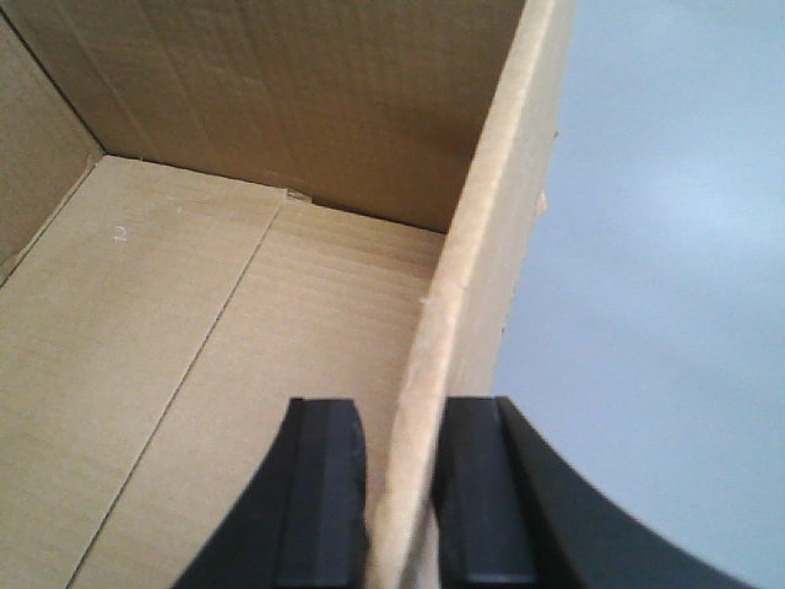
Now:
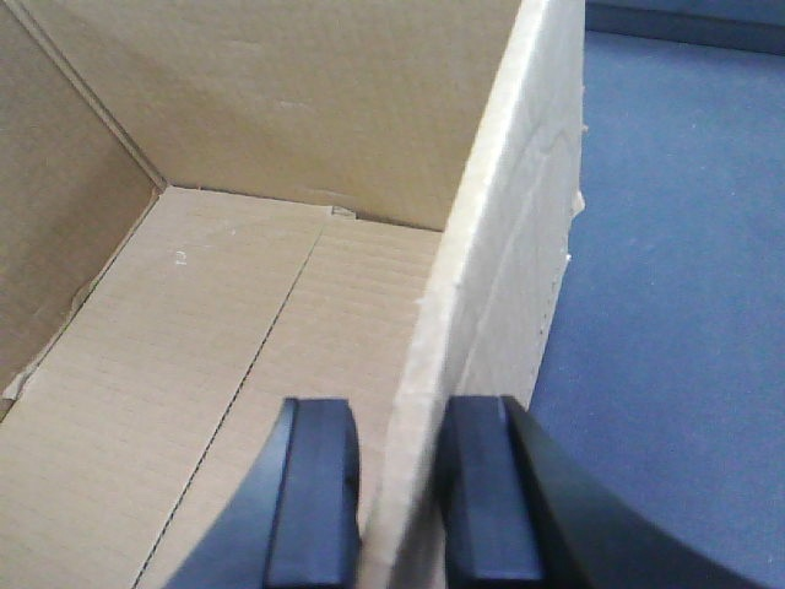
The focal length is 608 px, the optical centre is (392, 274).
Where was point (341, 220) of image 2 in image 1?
[296, 204]
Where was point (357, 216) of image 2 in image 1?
[313, 201]
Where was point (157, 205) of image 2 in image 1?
[93, 174]
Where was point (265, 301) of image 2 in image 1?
[217, 289]
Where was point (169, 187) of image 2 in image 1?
[107, 155]
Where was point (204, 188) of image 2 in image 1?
[149, 160]
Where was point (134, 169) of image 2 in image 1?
[70, 135]
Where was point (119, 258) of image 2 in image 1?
[52, 232]
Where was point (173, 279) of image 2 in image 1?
[114, 259]
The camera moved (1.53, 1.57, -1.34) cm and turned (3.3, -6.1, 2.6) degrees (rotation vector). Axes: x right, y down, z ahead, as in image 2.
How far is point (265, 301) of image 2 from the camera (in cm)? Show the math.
In image 1: (217, 289)
Lens distortion: small
Corrected for the turn = (217, 289) rotated by (-3.3, 6.1, -2.6) degrees = (286, 330)
Parallax in y = 330 - 301 = 29 px
Pixels from centre = 330 - 274 = 56 px
Depth = (focal length * move down - pixels from centre * move ahead) / parallax = (608 * 1.57 - 56 * (-1.34)) / 29 = (954.56 - (-75.04)) / 29 = 1029.6 / 29 = 35.5 cm
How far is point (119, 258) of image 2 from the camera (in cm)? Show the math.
In image 1: (52, 232)
Lens distortion: small
Corrected for the turn = (52, 232) rotated by (-3.3, 6.1, -2.6) degrees = (132, 282)
Parallax in y = 282 - 258 = 24 px
Pixels from centre = 282 - 274 = 8 px
Depth = (focal length * move down - pixels from centre * move ahead) / parallax = (608 * 1.57 - 8 * (-1.34)) / 24 = (954.56 - (-10.72)) / 24 = 965.28 / 24 = 40.2 cm
